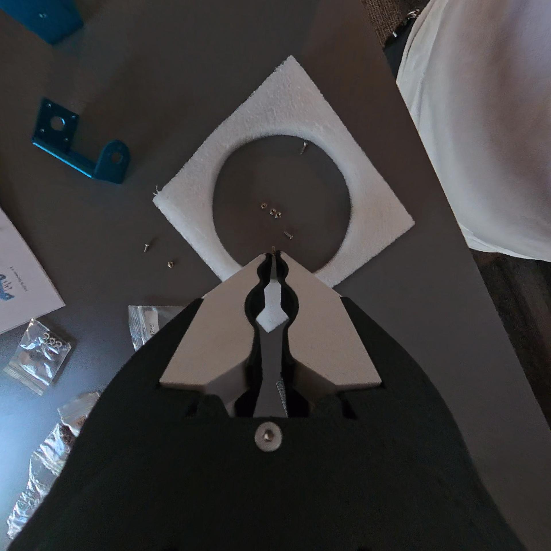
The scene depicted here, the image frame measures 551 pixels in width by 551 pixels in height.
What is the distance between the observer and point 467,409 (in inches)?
6.80

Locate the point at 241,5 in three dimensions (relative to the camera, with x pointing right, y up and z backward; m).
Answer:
(-0.019, 0.154, -0.132)

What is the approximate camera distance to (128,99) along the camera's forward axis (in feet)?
0.486

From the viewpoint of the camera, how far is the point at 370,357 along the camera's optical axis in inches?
2.80

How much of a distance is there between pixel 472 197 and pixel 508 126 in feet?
0.226

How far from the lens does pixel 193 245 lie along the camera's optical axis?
0.499 feet

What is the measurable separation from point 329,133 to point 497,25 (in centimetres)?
13.9

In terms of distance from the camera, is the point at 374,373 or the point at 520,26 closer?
the point at 374,373

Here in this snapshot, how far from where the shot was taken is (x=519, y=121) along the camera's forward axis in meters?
0.157

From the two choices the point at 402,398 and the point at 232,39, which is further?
the point at 232,39

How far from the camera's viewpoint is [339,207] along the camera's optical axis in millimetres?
151

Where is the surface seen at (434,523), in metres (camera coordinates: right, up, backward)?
(0.027, -0.042, -0.039)

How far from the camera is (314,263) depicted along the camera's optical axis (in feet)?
0.527

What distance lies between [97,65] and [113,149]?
2.24 inches

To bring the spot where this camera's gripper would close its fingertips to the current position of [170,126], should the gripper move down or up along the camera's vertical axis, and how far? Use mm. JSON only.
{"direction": "up", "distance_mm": 82}

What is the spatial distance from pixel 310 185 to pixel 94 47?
0.159 m

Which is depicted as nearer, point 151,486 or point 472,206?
point 151,486

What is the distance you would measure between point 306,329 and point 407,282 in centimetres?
11.1

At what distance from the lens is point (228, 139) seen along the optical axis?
13.8 cm

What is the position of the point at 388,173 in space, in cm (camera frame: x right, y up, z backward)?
(7.0, 6.3, -14.4)

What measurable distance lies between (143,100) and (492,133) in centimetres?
25.1

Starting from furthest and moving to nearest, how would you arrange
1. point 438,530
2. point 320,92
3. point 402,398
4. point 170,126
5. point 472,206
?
point 472,206
point 170,126
point 320,92
point 402,398
point 438,530

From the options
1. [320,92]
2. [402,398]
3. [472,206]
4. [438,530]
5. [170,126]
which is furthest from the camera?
[472,206]

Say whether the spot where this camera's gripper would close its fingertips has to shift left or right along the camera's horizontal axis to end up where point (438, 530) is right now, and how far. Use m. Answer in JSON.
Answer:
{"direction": "right", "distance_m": 0.028}

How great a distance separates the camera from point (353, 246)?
0.144 m

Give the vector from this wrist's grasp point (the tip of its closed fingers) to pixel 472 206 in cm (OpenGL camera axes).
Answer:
(19.4, 5.3, -7.4)

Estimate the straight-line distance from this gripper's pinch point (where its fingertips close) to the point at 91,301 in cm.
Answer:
15.3
